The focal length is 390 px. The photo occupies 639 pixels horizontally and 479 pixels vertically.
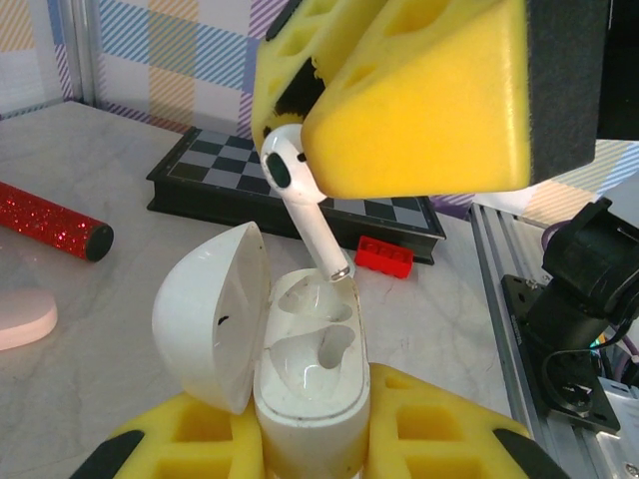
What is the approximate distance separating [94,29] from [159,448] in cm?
80.9

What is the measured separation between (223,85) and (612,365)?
0.680 metres

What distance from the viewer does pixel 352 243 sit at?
48.0 cm

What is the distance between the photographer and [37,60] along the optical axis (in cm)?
62.4

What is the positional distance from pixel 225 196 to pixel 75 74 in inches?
18.68

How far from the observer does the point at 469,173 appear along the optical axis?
6.8 centimetres

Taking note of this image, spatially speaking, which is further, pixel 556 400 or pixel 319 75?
pixel 556 400

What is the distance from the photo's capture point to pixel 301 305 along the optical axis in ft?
0.281

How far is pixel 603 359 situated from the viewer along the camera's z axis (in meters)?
0.423

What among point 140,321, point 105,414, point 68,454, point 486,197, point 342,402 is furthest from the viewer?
point 486,197

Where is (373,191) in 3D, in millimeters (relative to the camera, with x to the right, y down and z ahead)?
(11, -9, 70)

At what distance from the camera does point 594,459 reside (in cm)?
31.2

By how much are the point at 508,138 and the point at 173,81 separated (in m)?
0.743

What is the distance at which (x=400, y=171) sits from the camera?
6.8cm

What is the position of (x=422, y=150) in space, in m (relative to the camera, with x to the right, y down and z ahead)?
(0.018, -0.015, 0.066)

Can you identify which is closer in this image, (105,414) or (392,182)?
(392,182)

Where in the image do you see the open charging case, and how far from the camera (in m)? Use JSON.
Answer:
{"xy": [300, 384], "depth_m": 0.069}

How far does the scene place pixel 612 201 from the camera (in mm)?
333
